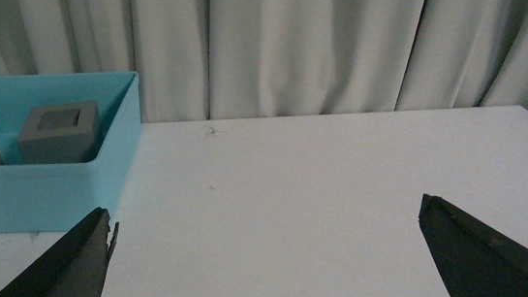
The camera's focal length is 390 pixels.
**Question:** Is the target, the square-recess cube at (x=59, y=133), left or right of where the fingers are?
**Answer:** left

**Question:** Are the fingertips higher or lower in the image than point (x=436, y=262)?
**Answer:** higher

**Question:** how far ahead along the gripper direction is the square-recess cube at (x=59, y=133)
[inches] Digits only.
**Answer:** 13.2

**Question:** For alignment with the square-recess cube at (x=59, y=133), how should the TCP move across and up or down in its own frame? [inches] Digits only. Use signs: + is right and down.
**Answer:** (-8.2, 7.2)

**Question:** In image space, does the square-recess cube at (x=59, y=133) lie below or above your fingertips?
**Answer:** above

